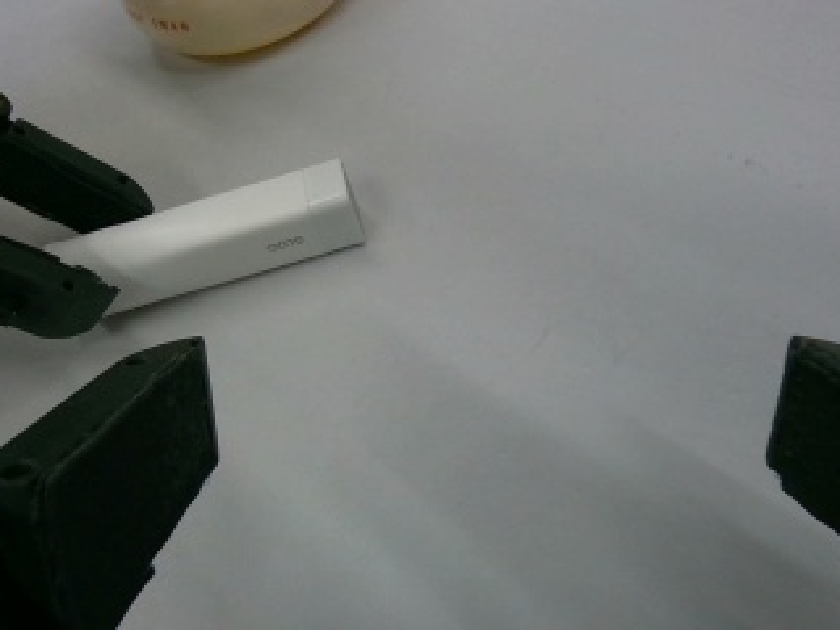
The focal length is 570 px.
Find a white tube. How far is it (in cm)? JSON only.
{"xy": [284, 219], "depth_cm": 15.8}
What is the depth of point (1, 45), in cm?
28.3
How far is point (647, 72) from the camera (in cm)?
19.0
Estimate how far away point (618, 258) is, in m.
0.153
